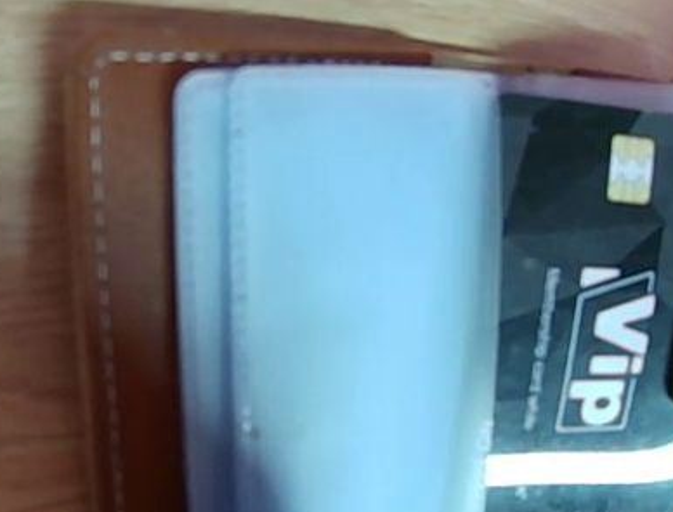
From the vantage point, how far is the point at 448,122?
107mm

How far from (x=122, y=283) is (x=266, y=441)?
0.029 meters

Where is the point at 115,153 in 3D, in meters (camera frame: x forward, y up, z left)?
(0.079, 0.011, 0.025)

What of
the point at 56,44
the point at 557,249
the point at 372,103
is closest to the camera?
the point at 56,44

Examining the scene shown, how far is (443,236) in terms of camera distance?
0.360ft

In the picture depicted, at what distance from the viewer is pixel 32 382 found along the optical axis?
80mm

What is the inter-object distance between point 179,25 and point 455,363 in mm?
68

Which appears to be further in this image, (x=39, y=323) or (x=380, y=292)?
(x=380, y=292)

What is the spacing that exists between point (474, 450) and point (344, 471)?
3.2 cm

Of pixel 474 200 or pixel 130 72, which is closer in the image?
pixel 130 72

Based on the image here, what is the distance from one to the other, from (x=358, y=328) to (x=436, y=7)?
0.054m

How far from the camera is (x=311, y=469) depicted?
0.328ft

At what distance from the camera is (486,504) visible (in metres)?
0.129

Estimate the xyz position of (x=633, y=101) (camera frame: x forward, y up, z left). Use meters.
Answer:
(0.131, 0.029, -0.059)

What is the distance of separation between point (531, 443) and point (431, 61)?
6.9cm

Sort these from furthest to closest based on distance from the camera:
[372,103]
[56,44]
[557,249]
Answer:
[557,249] > [372,103] > [56,44]

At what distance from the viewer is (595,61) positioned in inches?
5.94

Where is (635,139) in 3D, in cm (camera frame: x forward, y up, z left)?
(11.8, 2.0, -5.2)

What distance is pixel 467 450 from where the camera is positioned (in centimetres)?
12.5

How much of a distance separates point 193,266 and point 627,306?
0.261 feet

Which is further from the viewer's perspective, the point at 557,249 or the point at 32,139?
the point at 557,249

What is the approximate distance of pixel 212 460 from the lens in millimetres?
90

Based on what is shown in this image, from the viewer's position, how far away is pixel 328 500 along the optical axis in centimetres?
10.3
